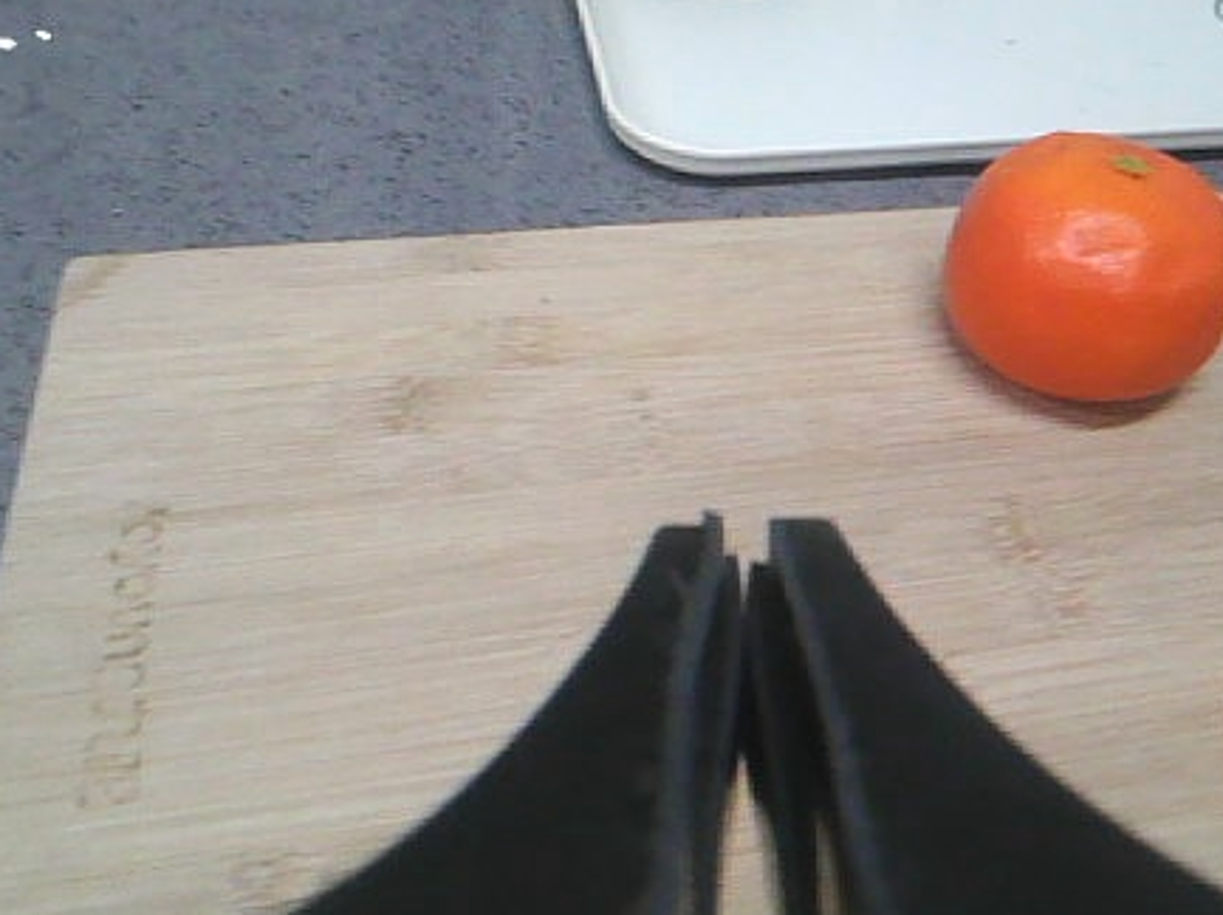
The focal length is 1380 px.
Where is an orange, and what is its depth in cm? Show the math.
Pixel: (1088, 275)
Edges: (1059, 397), (1123, 139)
Size in pixels = √((1123 − 1059)² + (397 − 139)²) = 266 px
Physical size ≈ 6.5 cm
Depth = focal length × physical size / size in pixels = 1380 × 6.5 / 266 = 33.7 cm
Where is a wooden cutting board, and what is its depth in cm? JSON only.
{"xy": [348, 487], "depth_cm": 29.9}
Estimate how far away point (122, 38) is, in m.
0.456
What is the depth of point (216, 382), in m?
0.318
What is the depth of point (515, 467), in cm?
30.8
